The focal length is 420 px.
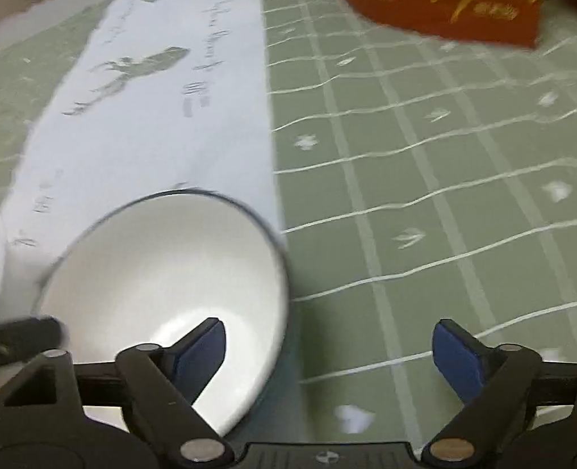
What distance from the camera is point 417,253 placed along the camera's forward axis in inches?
8.88

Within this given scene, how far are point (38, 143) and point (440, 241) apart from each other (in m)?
0.435

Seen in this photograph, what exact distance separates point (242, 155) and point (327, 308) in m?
0.141

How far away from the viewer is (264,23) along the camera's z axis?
1.456 feet

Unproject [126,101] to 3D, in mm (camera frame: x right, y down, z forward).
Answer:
(-176, -140, 415)

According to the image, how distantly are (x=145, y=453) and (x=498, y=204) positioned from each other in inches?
9.16

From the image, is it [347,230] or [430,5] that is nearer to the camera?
[347,230]

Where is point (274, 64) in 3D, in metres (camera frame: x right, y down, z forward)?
(-0.015, -0.161, 0.379)

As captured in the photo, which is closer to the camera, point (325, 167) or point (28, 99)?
point (325, 167)

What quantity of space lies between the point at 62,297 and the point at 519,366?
207 millimetres

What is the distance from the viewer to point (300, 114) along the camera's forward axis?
0.321 meters

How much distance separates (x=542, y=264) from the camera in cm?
19.8

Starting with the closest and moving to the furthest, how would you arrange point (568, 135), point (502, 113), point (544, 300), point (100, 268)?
point (544, 300) → point (100, 268) → point (568, 135) → point (502, 113)

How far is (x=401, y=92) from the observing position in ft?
1.029

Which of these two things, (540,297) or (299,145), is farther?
(299,145)

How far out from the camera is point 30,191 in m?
0.366

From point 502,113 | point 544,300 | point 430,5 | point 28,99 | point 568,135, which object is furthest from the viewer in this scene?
point 28,99

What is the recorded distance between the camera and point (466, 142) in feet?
0.868

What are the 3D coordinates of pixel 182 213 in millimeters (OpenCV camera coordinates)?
(-52, -10, 203)

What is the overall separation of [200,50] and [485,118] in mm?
319

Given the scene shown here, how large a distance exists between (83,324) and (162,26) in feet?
1.539

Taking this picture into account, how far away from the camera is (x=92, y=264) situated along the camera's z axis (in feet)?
0.686

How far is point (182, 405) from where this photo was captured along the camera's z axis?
0.228ft
